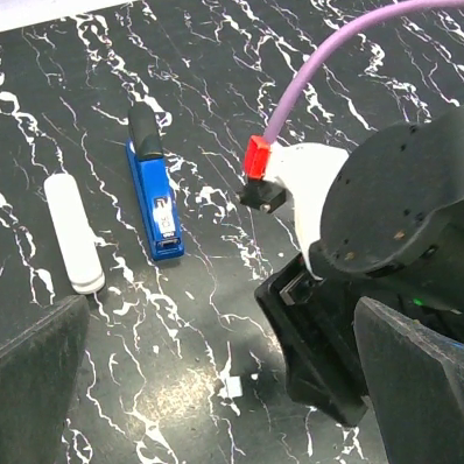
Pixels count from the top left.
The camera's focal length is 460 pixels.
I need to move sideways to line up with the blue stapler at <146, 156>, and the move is 8 cm left.
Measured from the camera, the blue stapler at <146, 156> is 44 cm away.
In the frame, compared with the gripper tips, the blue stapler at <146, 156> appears higher.
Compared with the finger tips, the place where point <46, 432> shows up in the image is lower.
